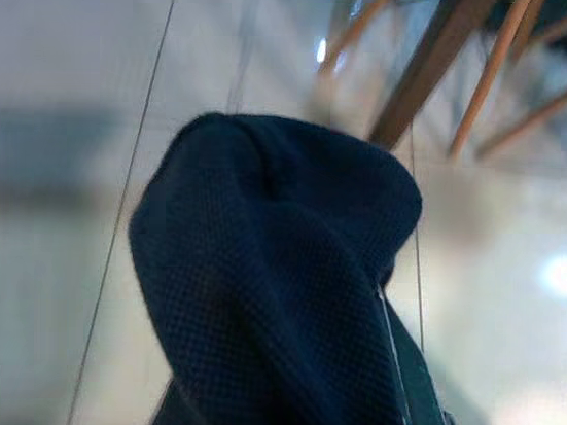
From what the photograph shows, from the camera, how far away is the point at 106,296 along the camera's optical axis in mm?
788

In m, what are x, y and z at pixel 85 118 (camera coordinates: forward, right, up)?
(0.903, -0.417, 0.198)

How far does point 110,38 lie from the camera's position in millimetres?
973

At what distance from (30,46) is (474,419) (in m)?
1.180

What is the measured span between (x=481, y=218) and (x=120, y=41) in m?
0.896

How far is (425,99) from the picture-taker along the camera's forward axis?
30.32 inches

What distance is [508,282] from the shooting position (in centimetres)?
83.9

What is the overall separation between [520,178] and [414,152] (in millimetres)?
251

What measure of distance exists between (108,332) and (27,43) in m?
0.663

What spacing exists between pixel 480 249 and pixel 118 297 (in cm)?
72.2

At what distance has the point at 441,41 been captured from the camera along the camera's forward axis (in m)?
0.651

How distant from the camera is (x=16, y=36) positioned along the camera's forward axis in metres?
0.947

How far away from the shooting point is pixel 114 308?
30.66 inches

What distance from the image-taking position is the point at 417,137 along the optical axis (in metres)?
0.962

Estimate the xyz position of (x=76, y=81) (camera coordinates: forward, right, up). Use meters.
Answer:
(0.926, -0.447, 0.283)

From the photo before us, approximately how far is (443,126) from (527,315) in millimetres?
454

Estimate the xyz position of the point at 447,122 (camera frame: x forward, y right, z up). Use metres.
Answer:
(0.983, 0.387, 0.212)

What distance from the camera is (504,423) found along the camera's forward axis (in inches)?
29.05

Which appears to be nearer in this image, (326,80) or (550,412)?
(550,412)
